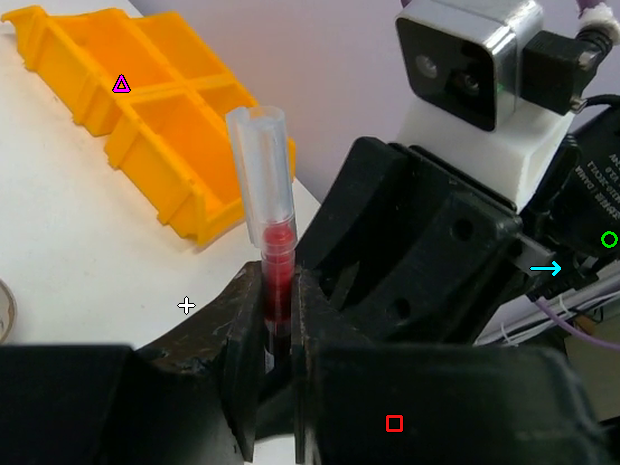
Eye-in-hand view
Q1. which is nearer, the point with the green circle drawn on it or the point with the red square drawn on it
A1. the point with the red square drawn on it

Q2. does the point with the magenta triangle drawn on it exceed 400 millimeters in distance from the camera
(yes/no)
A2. yes

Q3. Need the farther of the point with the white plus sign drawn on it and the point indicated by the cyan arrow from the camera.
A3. the point with the white plus sign drawn on it

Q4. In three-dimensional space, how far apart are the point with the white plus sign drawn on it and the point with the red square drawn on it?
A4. 466 millimeters

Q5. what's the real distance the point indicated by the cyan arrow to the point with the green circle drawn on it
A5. 60 millimeters

